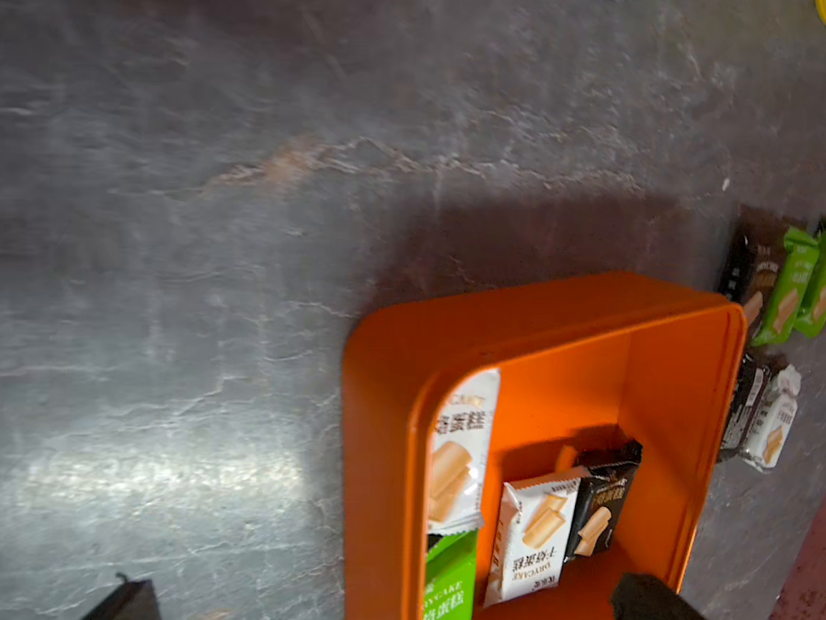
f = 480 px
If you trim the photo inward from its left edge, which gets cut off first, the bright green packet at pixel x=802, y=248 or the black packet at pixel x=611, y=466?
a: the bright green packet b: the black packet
b
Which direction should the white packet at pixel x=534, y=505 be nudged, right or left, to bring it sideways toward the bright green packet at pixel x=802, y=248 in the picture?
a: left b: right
b
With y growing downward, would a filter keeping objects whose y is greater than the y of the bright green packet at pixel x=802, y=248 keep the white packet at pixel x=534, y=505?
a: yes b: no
a
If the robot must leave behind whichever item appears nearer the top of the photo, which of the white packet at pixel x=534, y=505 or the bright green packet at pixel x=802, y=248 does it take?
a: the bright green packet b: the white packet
b
